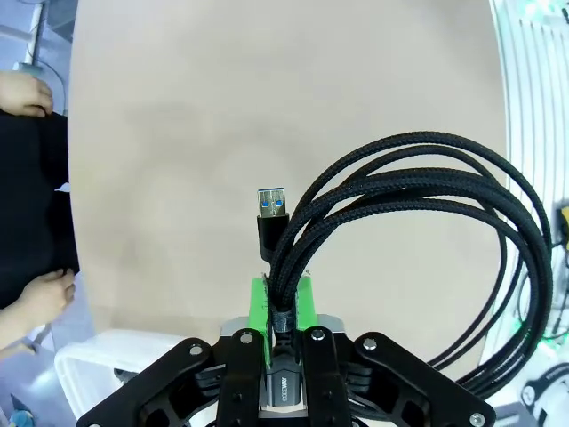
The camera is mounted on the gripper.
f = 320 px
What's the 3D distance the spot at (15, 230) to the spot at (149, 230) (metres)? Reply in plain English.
From the spot at (15, 230) to the spot at (149, 230) it is 0.256 metres.
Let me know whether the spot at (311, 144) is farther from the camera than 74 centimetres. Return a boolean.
false
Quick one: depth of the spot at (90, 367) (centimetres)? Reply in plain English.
Relative to the camera, the spot at (90, 367) sits at a depth of 38.8 centimetres.
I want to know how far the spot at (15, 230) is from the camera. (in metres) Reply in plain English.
Seen from the camera, the spot at (15, 230) lies at a depth of 0.390 metres.
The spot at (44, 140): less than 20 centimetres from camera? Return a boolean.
false
